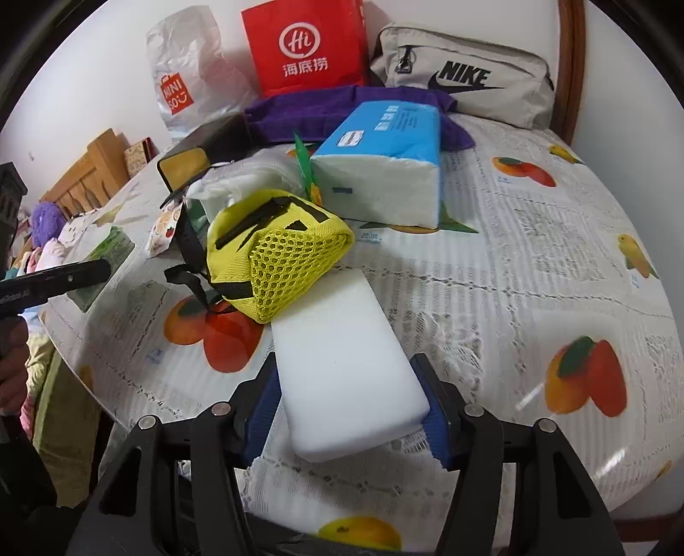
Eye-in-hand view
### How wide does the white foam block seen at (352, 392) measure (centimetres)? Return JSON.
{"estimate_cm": 4.9}

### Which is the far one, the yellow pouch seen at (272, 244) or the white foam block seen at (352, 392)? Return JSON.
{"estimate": "yellow pouch"}

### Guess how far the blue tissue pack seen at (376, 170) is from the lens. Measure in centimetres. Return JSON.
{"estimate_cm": 15.8}

